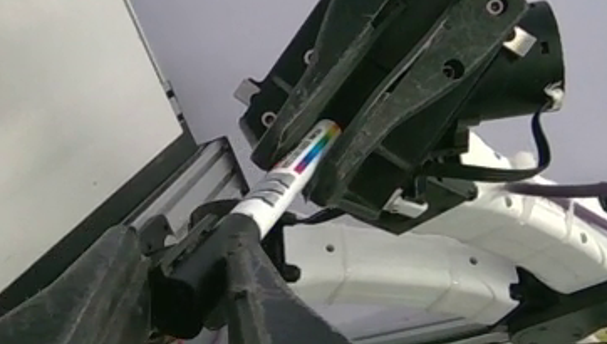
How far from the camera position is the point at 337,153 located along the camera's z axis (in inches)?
8.88

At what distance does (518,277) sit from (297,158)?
42.3 cm

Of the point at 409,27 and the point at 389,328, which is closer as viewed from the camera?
the point at 409,27

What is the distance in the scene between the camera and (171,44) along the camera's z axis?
2.780 ft

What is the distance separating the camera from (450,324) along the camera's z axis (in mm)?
694

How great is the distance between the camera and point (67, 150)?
593 millimetres

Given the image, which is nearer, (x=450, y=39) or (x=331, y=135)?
(x=331, y=135)

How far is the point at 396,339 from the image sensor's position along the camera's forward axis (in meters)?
0.742

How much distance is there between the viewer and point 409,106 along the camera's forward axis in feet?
0.822

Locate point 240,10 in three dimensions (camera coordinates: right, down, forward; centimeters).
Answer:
(-7.3, -18.2, 81.6)

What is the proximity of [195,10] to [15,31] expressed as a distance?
0.951 ft

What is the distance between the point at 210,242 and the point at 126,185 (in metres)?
0.538

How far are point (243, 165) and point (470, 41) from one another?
2.128 feet

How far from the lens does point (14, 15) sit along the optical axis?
57.4cm

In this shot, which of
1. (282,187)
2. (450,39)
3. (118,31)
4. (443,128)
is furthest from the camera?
(118,31)

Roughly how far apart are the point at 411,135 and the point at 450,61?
32 mm

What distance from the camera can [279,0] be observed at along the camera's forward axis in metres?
0.805

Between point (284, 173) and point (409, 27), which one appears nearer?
point (284, 173)

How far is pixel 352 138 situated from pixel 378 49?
58 millimetres

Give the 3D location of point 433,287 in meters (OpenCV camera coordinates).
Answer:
(0.096, 0.088, 0.570)

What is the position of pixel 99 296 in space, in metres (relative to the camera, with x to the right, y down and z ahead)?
(-0.029, 0.017, 0.100)

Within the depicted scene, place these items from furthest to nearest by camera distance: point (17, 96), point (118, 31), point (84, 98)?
point (118, 31), point (84, 98), point (17, 96)

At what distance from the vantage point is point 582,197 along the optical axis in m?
0.521
